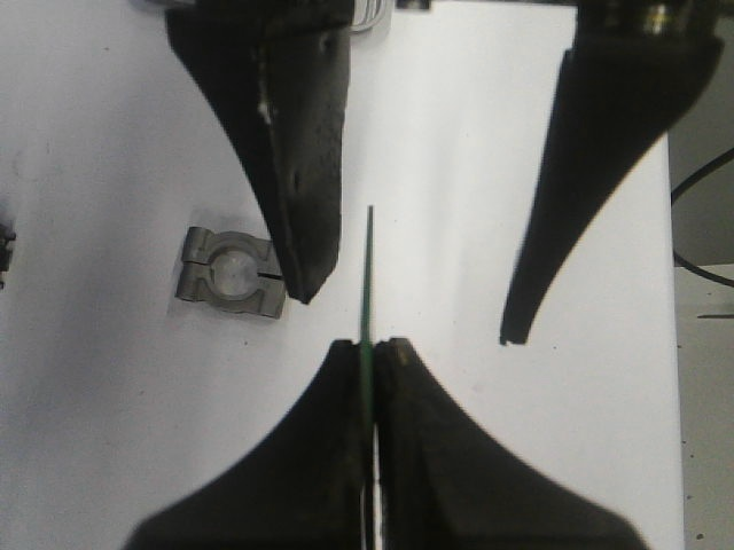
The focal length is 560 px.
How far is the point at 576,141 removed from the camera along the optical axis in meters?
0.096

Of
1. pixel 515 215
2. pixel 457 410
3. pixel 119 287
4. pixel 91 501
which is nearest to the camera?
pixel 457 410

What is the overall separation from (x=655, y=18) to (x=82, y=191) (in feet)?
0.941

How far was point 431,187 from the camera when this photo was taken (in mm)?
316

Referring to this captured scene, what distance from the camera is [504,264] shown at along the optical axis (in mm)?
308

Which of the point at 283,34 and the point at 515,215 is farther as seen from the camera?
the point at 515,215

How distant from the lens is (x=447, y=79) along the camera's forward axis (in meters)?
0.334

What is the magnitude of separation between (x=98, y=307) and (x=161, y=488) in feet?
0.303

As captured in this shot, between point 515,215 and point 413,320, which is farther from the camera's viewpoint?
point 515,215

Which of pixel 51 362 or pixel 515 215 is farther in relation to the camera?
pixel 515 215

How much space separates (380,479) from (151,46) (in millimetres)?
300

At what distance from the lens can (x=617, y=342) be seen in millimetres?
303

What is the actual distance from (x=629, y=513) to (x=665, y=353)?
0.084 m

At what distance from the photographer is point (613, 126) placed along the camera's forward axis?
0.093 meters

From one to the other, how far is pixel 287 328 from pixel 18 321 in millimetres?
129

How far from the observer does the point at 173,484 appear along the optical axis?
0.869ft

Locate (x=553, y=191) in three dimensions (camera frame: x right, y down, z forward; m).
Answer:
(0.034, -0.011, 0.104)

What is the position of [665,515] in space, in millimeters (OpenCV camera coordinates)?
(149, 133, 283)

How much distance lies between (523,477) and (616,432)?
0.255 meters

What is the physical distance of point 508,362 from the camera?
295mm

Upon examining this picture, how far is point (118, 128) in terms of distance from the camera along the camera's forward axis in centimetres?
30.6

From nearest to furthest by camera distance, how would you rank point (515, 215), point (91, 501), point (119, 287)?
point (91, 501)
point (119, 287)
point (515, 215)

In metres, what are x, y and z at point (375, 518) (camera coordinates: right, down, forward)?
(0.001, 0.041, 0.086)
